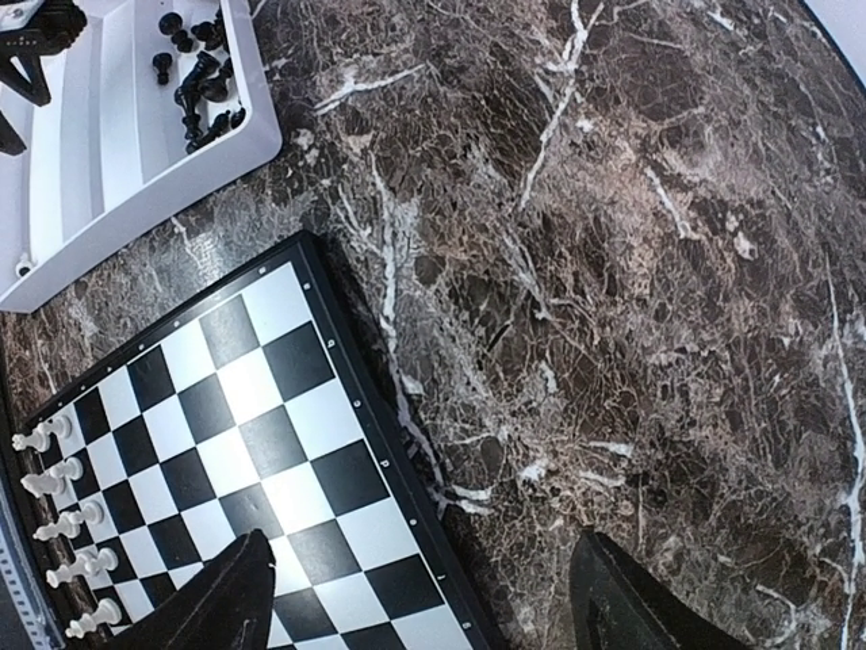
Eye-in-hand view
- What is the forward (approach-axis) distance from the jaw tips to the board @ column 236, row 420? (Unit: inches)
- Measured along the approach axis, the fingertips are short of the board by 4.8 inches.
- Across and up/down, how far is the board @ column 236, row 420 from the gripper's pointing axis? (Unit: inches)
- The in-plane displacement from the gripper axis to the board @ column 236, row 420 amounts to 3.9 inches to the left and 2.2 inches down.
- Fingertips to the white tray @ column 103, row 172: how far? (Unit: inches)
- Straight-line range from the fingertips to the white tray @ column 103, row 172: 13.5 inches.
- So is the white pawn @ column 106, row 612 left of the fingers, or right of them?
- Horizontally, the white pawn @ column 106, row 612 is offset from the gripper to the left.
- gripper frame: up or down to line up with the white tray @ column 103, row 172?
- In gripper coordinates, pointing straight at the white tray @ column 103, row 172 requires the gripper to move up.
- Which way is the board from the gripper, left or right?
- To line up with the board, the gripper must shift left.
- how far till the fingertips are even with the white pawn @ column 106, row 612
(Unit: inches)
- Looking down the gripper's axis, the fingertips are behind the white pawn @ column 106, row 612 by 2.2 inches.
